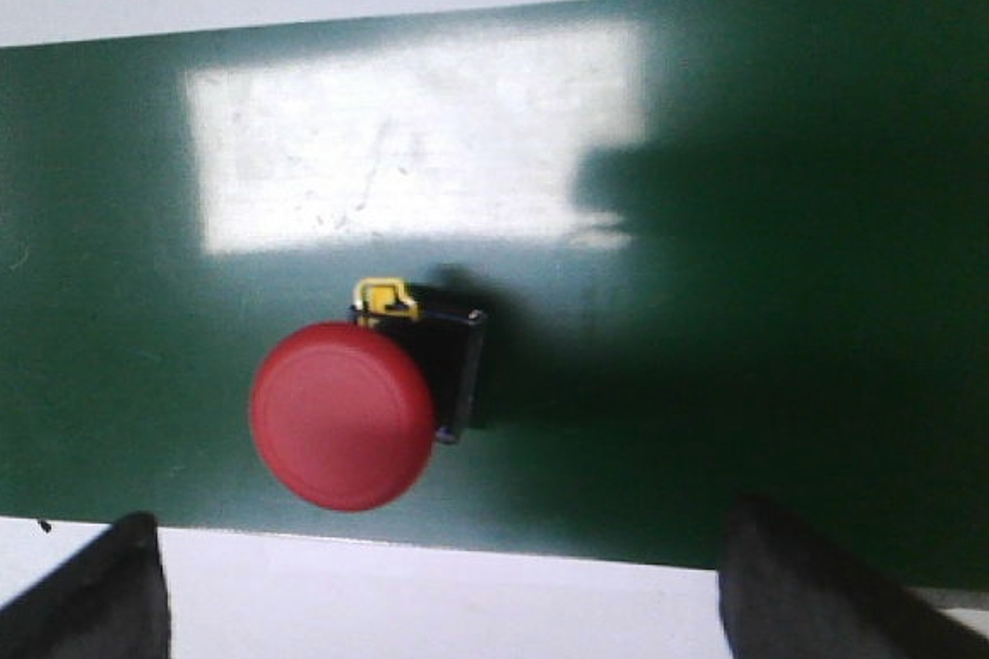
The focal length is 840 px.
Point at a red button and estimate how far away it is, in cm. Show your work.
Pixel: (341, 401)
Endpoints: (275, 349), (409, 483)
Apparent size = sqrt((409 - 275)^2 + (483 - 349)^2) = 190 px
Physical size ≈ 3.9 cm
Distance = focal length * physical size / apparent size = 840 * 3.9 / 190 = 17.2 cm
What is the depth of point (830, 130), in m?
0.202
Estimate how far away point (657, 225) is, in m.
0.215
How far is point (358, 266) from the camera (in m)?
0.237
